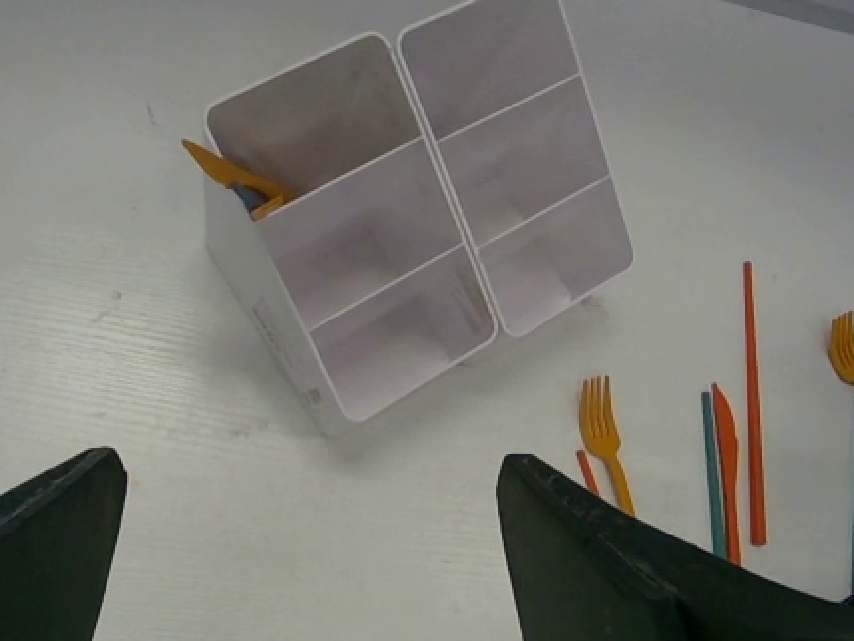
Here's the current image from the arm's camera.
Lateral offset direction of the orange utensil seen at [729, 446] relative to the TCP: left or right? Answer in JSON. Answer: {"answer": "right"}
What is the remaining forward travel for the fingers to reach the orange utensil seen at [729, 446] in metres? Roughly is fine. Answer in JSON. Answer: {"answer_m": 0.19}
